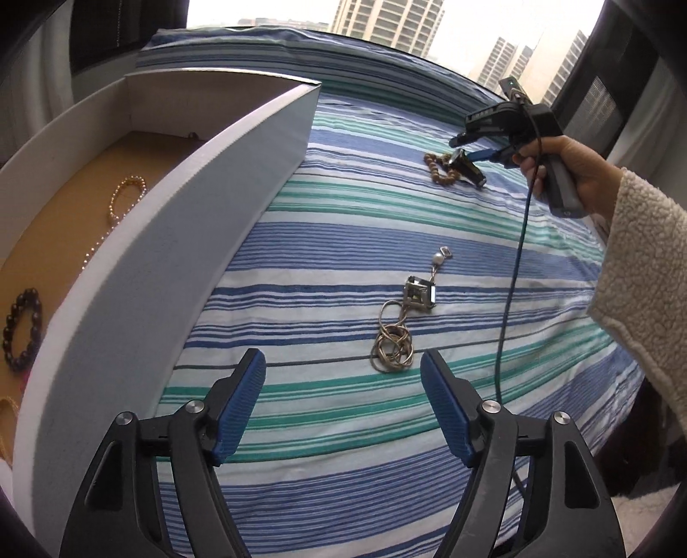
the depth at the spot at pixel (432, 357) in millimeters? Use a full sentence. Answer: From the lens, the spot at pixel (432, 357) is about 106 mm away.
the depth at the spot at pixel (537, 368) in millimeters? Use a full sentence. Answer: From the lens, the spot at pixel (537, 368) is about 214 mm away.
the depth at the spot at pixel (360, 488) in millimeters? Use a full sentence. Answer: From the lens, the spot at pixel (360, 488) is about 131 mm away.
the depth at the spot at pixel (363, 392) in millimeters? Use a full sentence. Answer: From the lens, the spot at pixel (363, 392) is about 168 mm away.
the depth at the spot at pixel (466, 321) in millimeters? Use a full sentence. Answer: From the lens, the spot at pixel (466, 321) is about 223 mm away.
